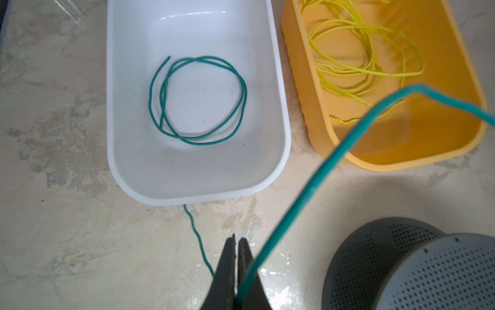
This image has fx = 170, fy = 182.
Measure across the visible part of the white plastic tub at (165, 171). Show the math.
True size ≈ 16.4 cm
Opposite edges: (107, 103), (285, 101)
Size in the image = √((285 − 107)² + (103 − 101)²) = 178 px
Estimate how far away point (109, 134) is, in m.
0.15
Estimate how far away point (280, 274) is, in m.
0.20
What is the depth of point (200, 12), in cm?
23.6
